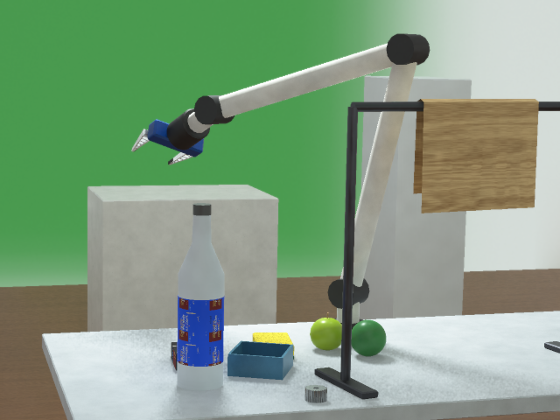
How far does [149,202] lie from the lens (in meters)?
4.673

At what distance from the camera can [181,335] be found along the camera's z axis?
194.7cm

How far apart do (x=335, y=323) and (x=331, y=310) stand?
3.767 meters

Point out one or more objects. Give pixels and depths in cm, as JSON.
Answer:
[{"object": "tray", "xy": [260, 360], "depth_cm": 202.1}, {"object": "gear", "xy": [316, 394], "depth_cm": 188.7}]

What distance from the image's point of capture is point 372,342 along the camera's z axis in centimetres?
215.4

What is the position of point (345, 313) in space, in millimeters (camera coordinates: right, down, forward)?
(107, 170, 1964)

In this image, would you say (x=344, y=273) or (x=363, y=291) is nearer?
(x=344, y=273)

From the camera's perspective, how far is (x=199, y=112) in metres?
2.343

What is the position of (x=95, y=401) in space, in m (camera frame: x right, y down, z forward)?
(-0.289, 0.300, 1.875)

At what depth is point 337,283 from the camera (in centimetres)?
228.4

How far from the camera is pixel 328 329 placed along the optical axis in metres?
2.199

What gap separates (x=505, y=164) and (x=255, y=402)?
1.969ft

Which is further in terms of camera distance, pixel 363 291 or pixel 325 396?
pixel 363 291

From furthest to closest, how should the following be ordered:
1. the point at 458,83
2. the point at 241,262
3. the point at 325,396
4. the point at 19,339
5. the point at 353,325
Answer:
the point at 19,339 > the point at 241,262 > the point at 458,83 > the point at 353,325 > the point at 325,396

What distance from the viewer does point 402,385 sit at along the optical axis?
78.73 inches

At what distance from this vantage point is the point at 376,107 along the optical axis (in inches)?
76.30

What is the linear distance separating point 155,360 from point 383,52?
0.692 meters

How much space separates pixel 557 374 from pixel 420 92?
2.494 m
